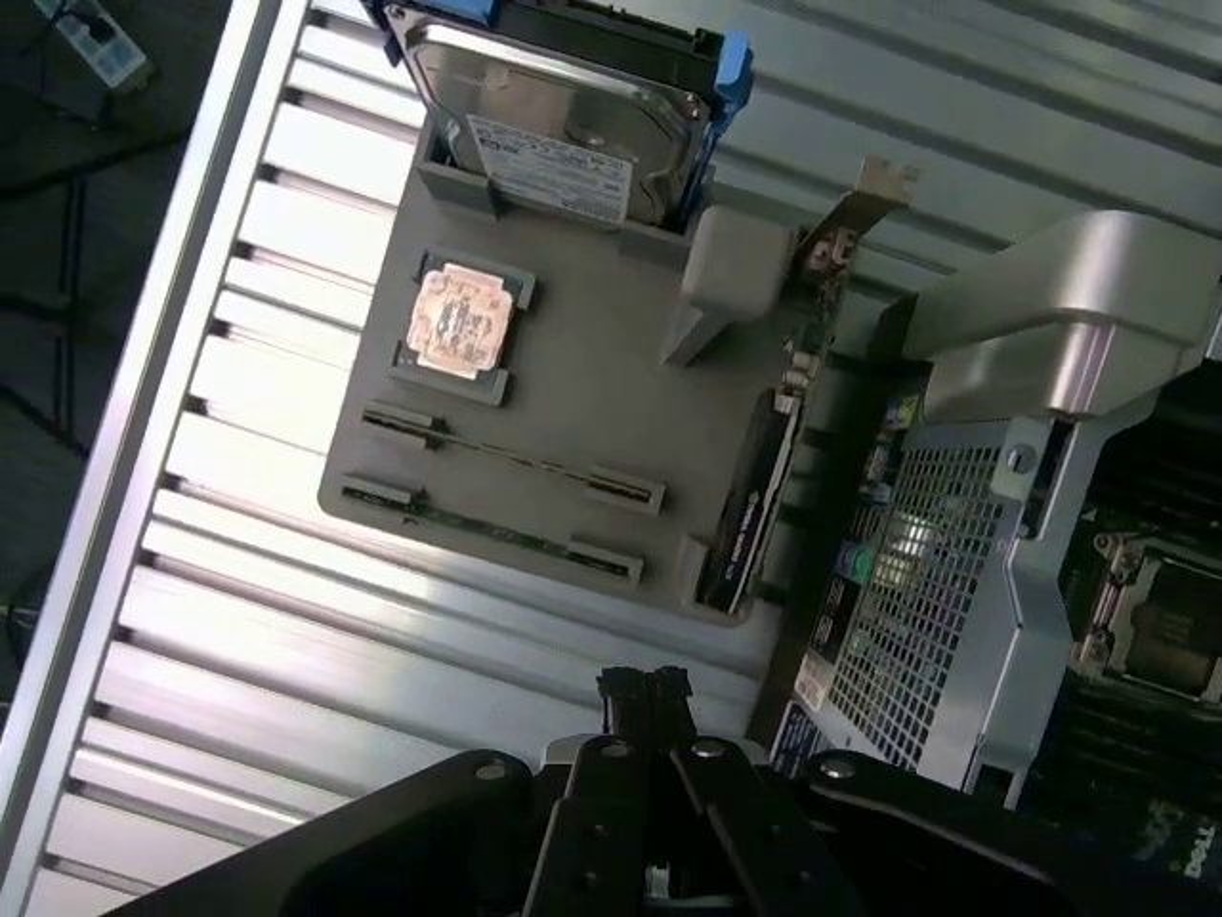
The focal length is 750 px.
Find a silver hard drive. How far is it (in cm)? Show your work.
Location: (575, 138)
Opposite edges: (421, 93), (692, 171)
Span in the image = sqrt((692 - 421)^2 + (171 - 93)^2) = 282 px
True span ≈ 9.9 cm
Depth = focal length * true span / span in the image = 750 * 9.9 / 282 = 26.3 cm
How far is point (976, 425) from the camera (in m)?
0.263
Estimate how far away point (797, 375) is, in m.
0.302
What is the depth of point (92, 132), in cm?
116.9
